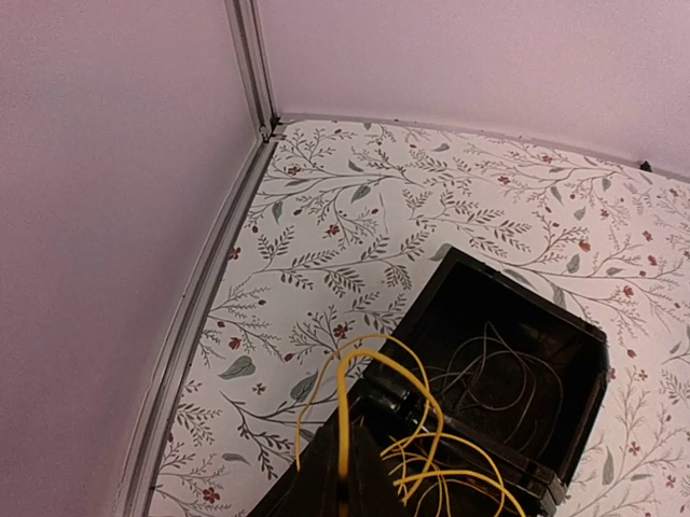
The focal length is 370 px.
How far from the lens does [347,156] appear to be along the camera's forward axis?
0.450 metres

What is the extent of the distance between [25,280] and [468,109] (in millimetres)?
537

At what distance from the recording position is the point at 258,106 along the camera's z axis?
509 mm

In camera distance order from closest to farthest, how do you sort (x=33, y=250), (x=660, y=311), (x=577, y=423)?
(x=33, y=250), (x=577, y=423), (x=660, y=311)

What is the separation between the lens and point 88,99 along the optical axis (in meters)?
0.217

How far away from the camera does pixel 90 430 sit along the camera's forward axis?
24.5 cm

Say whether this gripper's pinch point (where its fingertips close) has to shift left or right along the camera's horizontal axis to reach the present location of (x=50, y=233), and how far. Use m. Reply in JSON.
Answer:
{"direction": "left", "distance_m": 0.207}

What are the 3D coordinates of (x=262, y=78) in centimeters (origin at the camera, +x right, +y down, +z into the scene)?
(-11.2, -24.9, 47.3)

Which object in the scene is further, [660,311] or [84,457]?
[660,311]

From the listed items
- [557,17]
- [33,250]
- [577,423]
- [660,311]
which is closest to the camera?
[33,250]

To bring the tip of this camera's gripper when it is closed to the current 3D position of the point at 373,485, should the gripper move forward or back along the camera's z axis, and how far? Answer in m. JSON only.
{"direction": "back", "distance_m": 0.031}

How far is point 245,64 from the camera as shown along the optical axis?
0.448 m

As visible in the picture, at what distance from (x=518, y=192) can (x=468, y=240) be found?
10.7cm

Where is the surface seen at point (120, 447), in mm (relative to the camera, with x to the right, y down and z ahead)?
(-217, 191, 281)

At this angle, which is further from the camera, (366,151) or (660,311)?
(366,151)

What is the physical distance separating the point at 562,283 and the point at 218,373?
13.62 inches

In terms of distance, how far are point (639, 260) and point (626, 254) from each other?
0.021 meters

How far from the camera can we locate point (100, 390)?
264 mm

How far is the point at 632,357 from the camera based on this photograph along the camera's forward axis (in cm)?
27.9

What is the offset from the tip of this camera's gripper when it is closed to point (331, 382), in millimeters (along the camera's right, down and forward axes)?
(-9, 56, 199)

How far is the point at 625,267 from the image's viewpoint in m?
0.337

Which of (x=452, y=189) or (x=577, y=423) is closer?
(x=577, y=423)

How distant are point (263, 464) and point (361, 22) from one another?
48.8cm

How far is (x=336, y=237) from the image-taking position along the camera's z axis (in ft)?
1.244

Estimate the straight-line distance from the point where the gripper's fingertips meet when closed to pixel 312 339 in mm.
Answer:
226

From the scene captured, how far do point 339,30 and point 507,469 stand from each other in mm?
487

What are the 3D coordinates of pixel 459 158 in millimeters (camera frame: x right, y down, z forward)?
(150, -120, 441)
